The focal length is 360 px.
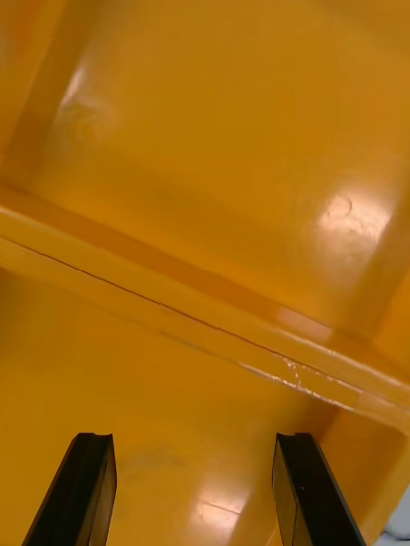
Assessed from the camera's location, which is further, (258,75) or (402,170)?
(402,170)

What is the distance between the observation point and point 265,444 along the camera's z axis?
0.290 meters

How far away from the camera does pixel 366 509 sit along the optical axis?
0.785 feet

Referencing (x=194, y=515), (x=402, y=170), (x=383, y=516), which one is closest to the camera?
(x=383, y=516)

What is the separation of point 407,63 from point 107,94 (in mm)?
211

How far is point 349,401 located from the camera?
0.218 metres

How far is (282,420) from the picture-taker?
288 mm

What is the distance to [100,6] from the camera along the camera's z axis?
22.5cm

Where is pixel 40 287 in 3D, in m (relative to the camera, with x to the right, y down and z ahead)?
(-0.117, 0.010, 0.252)

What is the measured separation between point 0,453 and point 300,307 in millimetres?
256

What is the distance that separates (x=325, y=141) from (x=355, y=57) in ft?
0.197

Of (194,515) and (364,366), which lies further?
(194,515)

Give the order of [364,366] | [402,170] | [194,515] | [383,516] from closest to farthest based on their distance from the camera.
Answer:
1. [364,366]
2. [383,516]
3. [402,170]
4. [194,515]

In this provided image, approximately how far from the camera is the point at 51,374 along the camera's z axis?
262 mm

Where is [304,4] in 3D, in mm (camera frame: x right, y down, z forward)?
(67, -181, 238)

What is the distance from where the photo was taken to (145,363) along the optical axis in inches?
10.57

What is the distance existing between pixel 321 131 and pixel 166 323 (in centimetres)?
17.4

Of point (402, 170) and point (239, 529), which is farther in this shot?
point (239, 529)

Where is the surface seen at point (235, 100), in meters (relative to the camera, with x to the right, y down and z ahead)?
(0.021, -0.119, 0.244)

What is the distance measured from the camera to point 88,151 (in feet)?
0.785

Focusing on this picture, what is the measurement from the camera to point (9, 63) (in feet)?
0.661

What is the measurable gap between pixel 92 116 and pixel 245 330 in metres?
0.172

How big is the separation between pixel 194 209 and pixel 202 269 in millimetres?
43
